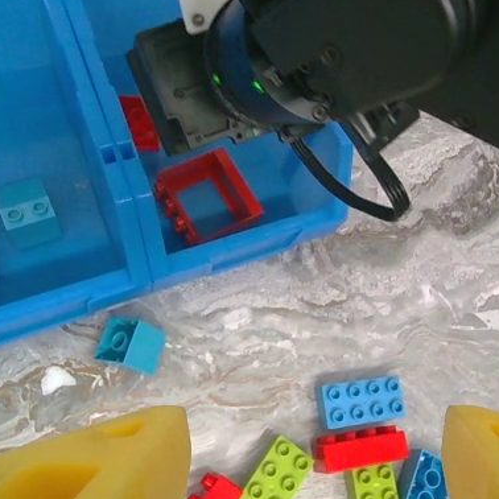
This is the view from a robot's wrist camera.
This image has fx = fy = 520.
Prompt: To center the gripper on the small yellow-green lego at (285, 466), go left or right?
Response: Left.

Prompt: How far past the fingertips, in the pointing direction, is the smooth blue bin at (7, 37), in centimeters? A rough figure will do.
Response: 34 centimeters.

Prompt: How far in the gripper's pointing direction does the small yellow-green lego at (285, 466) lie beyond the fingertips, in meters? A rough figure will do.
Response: 0.19 meters.

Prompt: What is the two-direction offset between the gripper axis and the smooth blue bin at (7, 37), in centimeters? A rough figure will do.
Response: Left 23 centimeters, up 4 centimeters.

